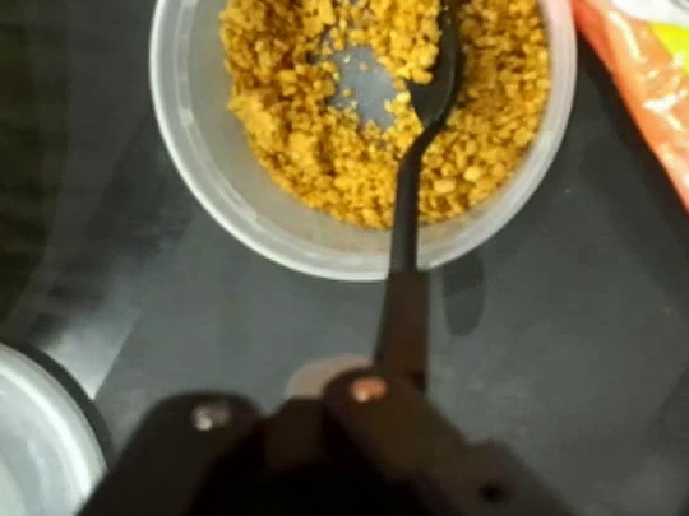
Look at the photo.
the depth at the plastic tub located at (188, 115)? The depth at the plastic tub located at (188, 115) is 11.2 inches.
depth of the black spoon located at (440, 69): The distance between the lens and the black spoon located at (440, 69) is 10.7 inches.
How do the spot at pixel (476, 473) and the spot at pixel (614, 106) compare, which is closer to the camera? In this photo, of the spot at pixel (476, 473) and the spot at pixel (614, 106), the one closer to the camera is the spot at pixel (476, 473).
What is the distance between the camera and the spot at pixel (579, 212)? Along the camera's viewing axis, the spot at pixel (579, 212) is 11.2 inches out.
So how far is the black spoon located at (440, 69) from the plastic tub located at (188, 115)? The direct distance between the black spoon located at (440, 69) and the plastic tub located at (188, 115) works out to 3.0 inches.
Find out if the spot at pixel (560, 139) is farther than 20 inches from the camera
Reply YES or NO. NO.
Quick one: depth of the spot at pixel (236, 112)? The z-distance from the camera to the spot at pixel (236, 112) is 11.6 inches.
